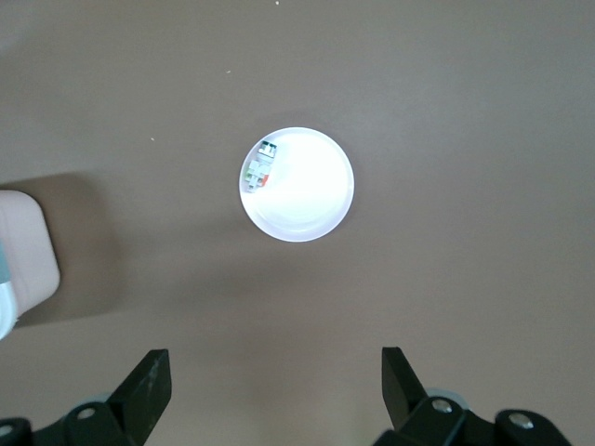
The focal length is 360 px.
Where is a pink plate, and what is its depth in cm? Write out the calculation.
Pixel: (307, 200)
Endpoints: (296, 127), (296, 242)
Size in pixels = 242 - 127 = 115 px
Real size ≈ 18.5 cm
Depth = focal length · real size / size in pixels = 360 · 18.5 / 115 = 57.9 cm
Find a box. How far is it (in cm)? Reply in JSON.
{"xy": [24, 260], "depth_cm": 54.8}
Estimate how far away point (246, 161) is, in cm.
57.2
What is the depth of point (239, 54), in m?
0.57
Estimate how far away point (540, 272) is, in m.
0.60
